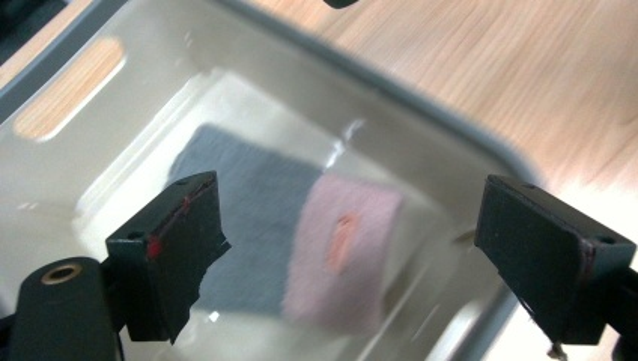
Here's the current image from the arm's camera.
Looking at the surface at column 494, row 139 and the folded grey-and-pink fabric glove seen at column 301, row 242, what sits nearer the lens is the surface at column 494, row 139.
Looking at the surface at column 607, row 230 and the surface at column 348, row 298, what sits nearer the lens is the surface at column 607, row 230.
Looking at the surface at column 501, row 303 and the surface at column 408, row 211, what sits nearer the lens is the surface at column 501, row 303.
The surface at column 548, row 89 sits 22.4 centimetres from the camera.
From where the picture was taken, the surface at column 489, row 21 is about 24.9 centimetres away.
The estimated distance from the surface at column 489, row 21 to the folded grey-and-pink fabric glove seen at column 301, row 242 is 21.9 centimetres.
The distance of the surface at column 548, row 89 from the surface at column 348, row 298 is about 19.7 centimetres.
